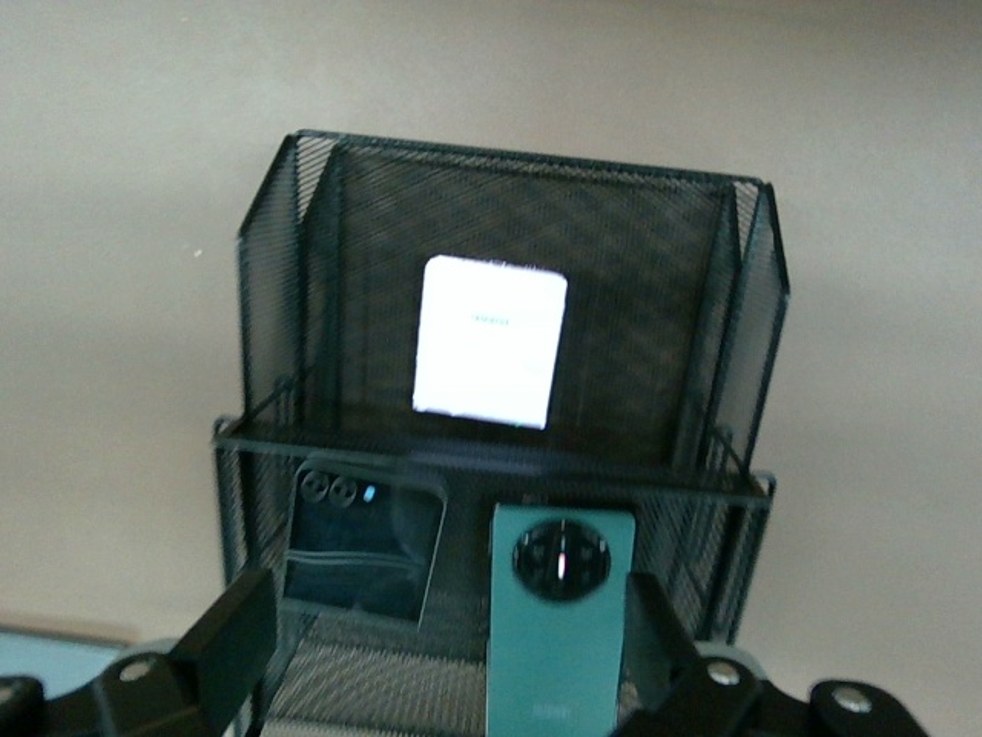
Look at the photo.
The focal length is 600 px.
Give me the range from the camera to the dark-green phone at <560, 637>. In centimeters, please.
29.8 centimeters
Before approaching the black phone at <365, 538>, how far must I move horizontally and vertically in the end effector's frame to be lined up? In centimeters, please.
Left 5.2 centimeters, then down 3.8 centimeters
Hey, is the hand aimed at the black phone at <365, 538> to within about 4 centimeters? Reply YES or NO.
NO
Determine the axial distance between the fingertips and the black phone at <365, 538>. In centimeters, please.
12.7 centimeters
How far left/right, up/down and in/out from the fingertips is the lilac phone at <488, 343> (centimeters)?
Right 0.9 centimeters, then up 5.1 centimeters, then forward 24.1 centimeters
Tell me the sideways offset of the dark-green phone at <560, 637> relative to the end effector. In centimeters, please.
Right 4.5 centimeters
